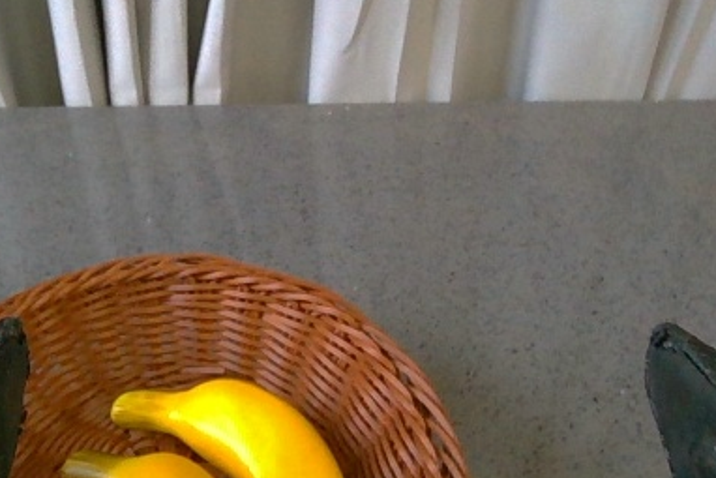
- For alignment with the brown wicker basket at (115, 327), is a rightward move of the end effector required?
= no
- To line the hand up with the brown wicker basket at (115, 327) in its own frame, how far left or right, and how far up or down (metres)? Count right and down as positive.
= [-0.088, 0.180]
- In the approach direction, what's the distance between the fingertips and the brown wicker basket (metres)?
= 0.205
